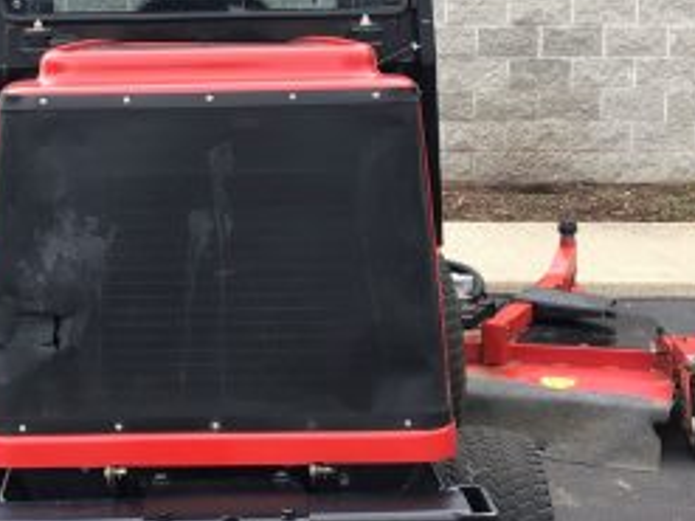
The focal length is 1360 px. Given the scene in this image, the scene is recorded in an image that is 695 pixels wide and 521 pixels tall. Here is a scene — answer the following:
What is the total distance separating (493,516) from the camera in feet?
9.60

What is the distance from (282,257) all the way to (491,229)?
261 inches

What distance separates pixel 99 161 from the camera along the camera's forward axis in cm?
287

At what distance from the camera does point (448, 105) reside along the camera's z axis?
1070 centimetres

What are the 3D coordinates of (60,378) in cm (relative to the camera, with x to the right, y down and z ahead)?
(-62, 26, 290)

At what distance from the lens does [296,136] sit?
2.91 metres

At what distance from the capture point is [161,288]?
115 inches

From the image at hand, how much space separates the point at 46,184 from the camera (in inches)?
113

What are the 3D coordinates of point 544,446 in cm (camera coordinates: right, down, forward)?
(73, 69, 531)

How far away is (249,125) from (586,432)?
279cm

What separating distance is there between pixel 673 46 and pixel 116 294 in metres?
8.64

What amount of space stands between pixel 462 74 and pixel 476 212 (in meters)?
1.23

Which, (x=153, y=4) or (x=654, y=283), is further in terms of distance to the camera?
(x=654, y=283)

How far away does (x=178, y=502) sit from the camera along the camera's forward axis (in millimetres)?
2961

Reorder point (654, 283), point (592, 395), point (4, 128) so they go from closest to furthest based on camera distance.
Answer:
1. point (4, 128)
2. point (592, 395)
3. point (654, 283)

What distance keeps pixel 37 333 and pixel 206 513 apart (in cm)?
53

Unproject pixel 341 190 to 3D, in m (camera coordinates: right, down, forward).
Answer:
(-0.01, -0.15, 2.93)

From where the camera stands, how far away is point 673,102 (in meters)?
10.9

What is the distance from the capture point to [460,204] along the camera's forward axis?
10.3m

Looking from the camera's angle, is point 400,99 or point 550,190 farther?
point 550,190

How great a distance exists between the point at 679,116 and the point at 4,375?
8782mm

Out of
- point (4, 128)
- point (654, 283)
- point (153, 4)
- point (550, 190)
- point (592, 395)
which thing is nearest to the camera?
point (4, 128)

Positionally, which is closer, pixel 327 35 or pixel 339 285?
pixel 339 285
